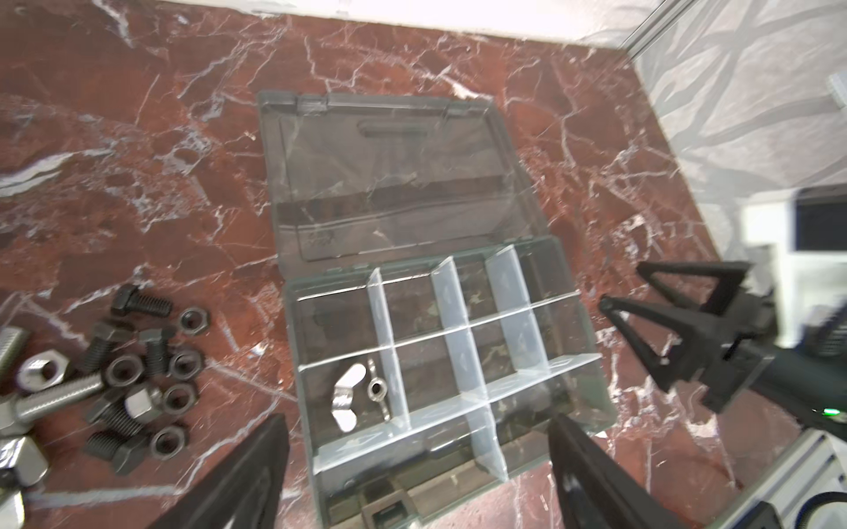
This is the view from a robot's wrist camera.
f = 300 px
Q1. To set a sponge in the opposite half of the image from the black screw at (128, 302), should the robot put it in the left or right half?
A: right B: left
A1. A: right

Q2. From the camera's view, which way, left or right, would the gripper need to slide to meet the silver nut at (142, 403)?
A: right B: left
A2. B: left

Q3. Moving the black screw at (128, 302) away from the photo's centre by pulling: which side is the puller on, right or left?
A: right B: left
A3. B: left

